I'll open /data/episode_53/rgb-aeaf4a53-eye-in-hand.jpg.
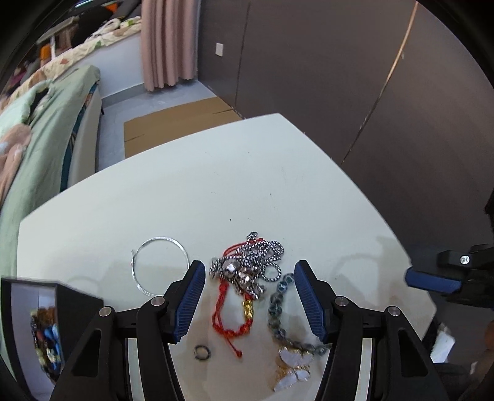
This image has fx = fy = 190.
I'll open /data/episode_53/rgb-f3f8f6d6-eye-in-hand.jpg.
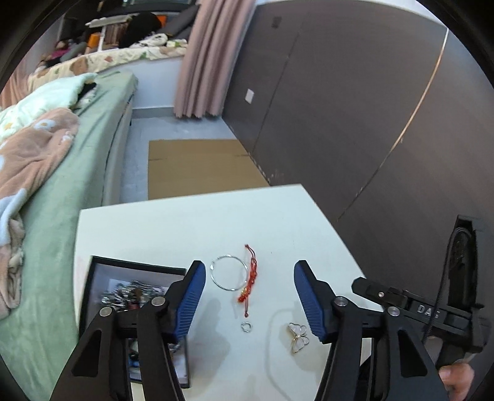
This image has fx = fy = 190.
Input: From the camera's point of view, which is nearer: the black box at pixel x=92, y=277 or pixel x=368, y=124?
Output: Between pixel x=368, y=124 and the black box at pixel x=92, y=277, the nearer to the camera turns out to be the black box at pixel x=92, y=277.
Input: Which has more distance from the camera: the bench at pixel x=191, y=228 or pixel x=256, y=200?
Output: Between the bench at pixel x=191, y=228 and pixel x=256, y=200, the one that lies farther from the camera is pixel x=256, y=200.
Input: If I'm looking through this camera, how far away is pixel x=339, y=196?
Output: Pixel x=339, y=196 appears at a camera distance of 70.9 cm.
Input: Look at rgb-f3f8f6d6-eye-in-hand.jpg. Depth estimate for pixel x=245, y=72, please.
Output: The distance between the camera and pixel x=245, y=72 comes out to 114.5 cm.
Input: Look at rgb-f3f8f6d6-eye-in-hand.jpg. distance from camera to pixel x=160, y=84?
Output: The z-distance from the camera to pixel x=160, y=84 is 117.5 cm.
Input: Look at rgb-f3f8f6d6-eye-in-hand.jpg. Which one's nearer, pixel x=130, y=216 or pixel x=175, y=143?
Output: Between pixel x=175, y=143 and pixel x=130, y=216, the nearer to the camera turns out to be pixel x=130, y=216.
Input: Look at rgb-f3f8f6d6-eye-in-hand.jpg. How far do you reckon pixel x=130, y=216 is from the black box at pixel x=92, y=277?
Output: The straight-line distance between pixel x=130, y=216 and the black box at pixel x=92, y=277 is 13.1 cm.
